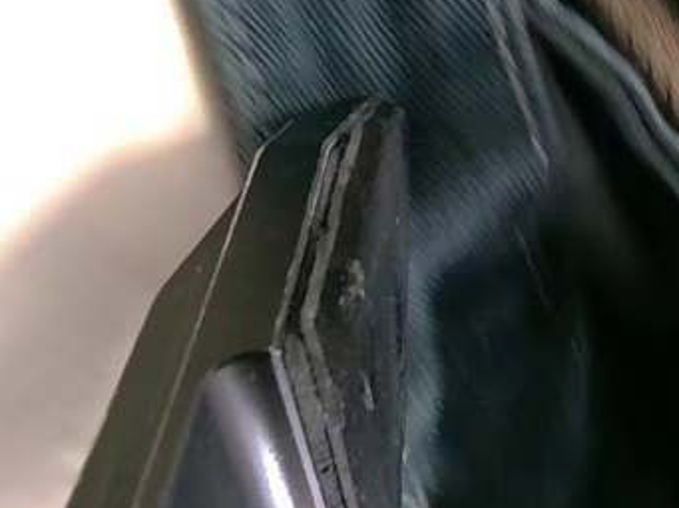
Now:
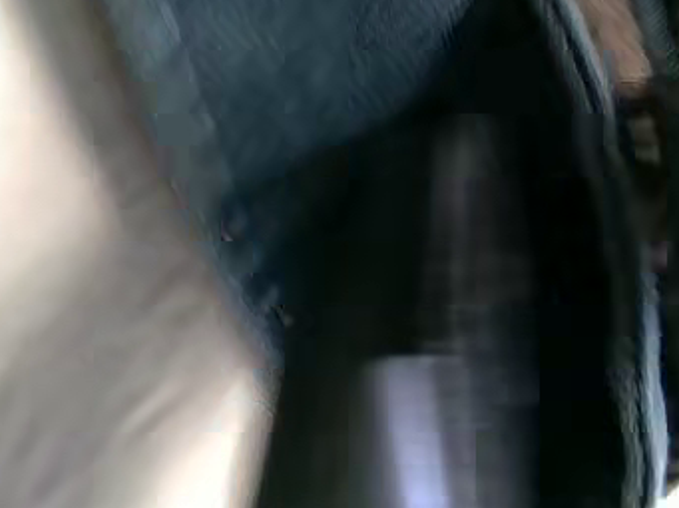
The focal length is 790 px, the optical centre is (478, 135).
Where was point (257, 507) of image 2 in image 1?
on the gripper
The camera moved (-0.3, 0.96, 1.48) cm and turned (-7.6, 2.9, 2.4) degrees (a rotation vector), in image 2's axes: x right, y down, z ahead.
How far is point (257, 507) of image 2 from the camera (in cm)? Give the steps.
Same point in image 1: it moves with the camera, so can't triangulate
Depth ≈ 6.2 cm
